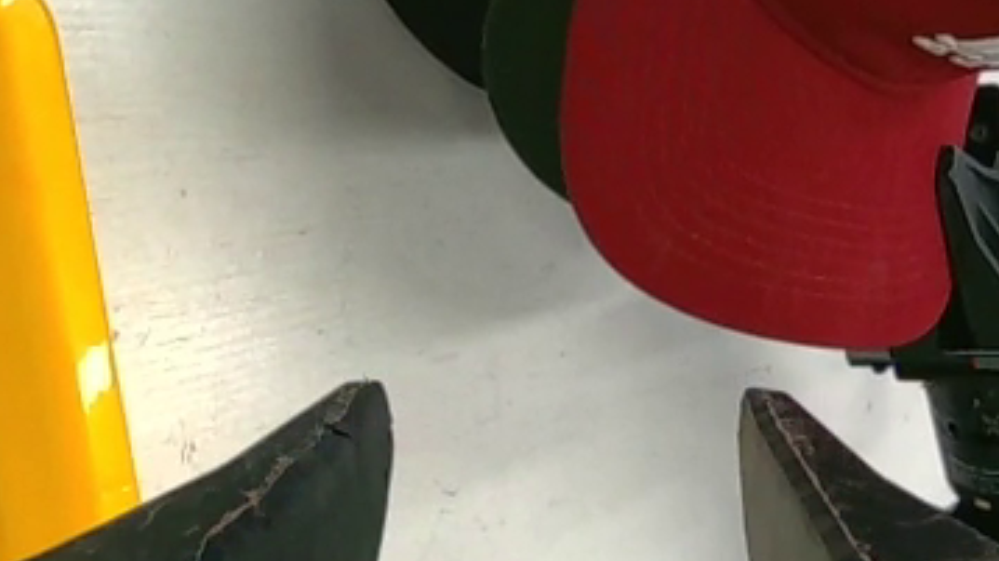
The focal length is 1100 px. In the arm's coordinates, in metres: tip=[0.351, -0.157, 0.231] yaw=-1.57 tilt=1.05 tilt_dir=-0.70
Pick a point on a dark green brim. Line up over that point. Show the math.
Dark green brim: pixel (534, 29)
Where the gripper would land: (84, 290)
Gap right in the image ≈ 0.098 m
Gap up in the image ≈ 0.062 m
Image right, in the arm's axes = (cos(yaw), sin(yaw)) = (cos(-1.57), sin(-1.57)) = (0.001, -1.000)
Image up, in the arm's axes = (-sin(yaw), cos(yaw)) = (1.000, 0.001)
Move = gap right × image right + gap up × image up = 0.098 × (0.001, -1.000) + 0.062 × (1.000, 0.001) = (0.062, -0.098) m
Target = tip + move = (0.351, -0.157) + (0.062, -0.098) = (0.413, -0.255) m
Length of the move = √(0.062² + (-0.098)²) = 0.116 m
Lined up before the move (within 0.02 m)? 0.116 ≥ 0.02, so no
